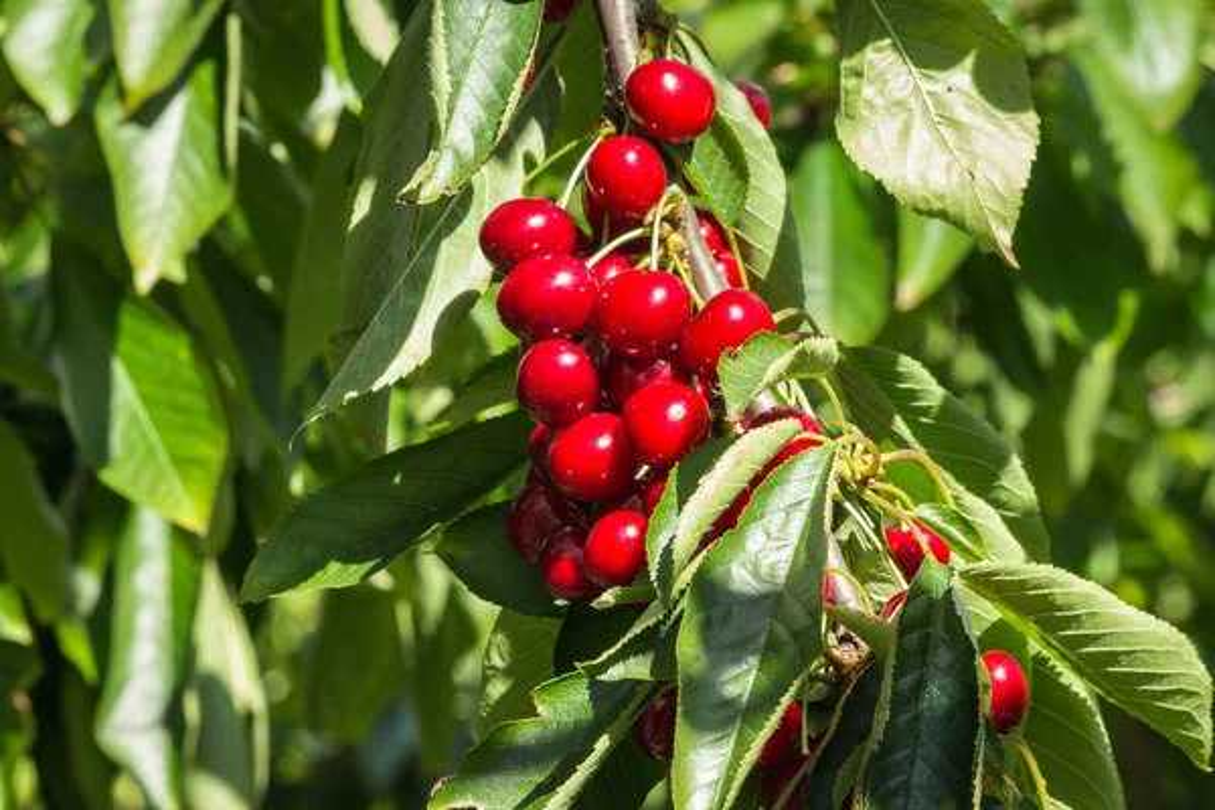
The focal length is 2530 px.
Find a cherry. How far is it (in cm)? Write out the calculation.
Location: (525, 231)
Edges: (480, 241), (572, 221)
Apparent span = sqrt((572 - 480)^2 + (241 - 221)^2) = 94 px
Real span ≈ 2.1 cm
Depth = focal length * real span / apparent span = 2530 * 2.1 / 94 = 56.5 cm
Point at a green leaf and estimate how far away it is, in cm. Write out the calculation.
Location: (385, 509)
Edges: (241, 590), (529, 428)
Apparent span = sqrt((529 - 241)^2 + (590 - 428)^2) = 330 px
Real span ≈ 7.9 cm
Depth = focal length * real span / apparent span = 2530 * 7.9 / 330 = 60.6 cm
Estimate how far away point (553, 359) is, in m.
0.559
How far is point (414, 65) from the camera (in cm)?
61.1
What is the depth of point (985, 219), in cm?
59.0
